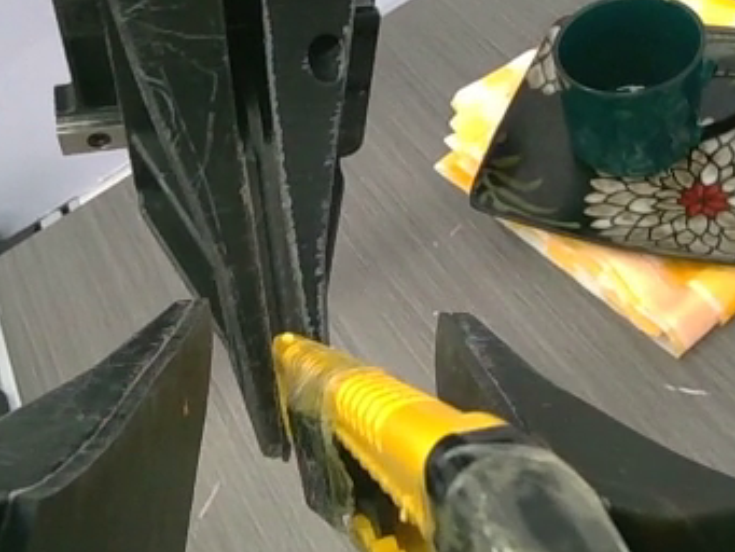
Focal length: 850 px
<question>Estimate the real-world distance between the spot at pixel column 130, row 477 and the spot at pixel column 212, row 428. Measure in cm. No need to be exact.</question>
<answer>Around 48 cm.</answer>
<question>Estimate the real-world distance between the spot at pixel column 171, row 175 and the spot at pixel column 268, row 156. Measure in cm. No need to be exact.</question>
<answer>Around 3 cm.</answer>
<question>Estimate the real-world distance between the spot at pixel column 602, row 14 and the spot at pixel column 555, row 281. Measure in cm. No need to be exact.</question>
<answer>Around 17 cm.</answer>
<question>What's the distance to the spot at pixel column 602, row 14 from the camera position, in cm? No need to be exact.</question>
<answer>Around 53 cm.</answer>
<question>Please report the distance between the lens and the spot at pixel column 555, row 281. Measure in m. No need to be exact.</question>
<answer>Around 0.55 m.</answer>
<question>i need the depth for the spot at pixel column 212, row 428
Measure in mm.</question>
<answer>Around 563 mm.</answer>
